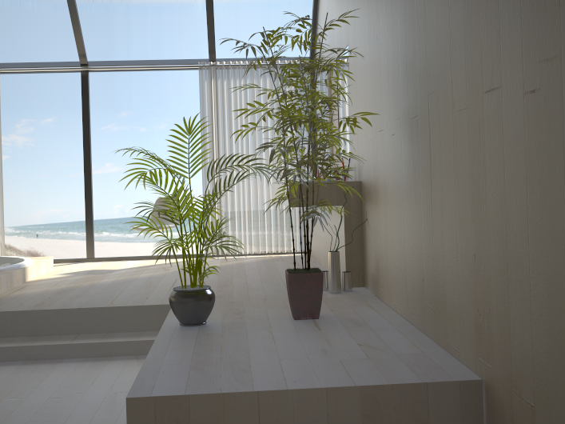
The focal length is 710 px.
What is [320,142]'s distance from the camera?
413 cm

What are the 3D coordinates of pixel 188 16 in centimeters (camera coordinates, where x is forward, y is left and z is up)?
(1770, 239, 494)

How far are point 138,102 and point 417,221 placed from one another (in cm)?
1493

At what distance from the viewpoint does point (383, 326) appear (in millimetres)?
3793

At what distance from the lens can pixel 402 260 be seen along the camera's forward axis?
3.99 meters

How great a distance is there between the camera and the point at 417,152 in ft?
11.7

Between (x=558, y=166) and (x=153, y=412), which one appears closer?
(x=558, y=166)

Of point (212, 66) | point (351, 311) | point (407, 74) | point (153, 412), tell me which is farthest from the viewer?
point (212, 66)

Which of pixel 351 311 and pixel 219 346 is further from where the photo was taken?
pixel 351 311

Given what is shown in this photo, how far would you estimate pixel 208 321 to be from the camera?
161 inches

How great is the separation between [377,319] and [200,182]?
1421 centimetres

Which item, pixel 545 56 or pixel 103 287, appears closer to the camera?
pixel 545 56

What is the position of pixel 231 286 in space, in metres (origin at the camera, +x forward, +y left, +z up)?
(5.47, 0.39, -0.57)

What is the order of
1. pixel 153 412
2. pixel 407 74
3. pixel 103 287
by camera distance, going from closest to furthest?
pixel 153 412
pixel 407 74
pixel 103 287

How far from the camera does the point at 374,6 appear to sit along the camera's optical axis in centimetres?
445

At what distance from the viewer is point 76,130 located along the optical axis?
17.3 meters

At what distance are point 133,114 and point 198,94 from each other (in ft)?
5.64

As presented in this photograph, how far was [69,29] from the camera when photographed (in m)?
17.2

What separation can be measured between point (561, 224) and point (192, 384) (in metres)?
1.52

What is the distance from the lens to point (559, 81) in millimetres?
2001

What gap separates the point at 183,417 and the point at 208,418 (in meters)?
0.09

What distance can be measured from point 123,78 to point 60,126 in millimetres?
1962

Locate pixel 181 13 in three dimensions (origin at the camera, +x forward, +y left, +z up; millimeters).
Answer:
(17685, 2566, 5022)
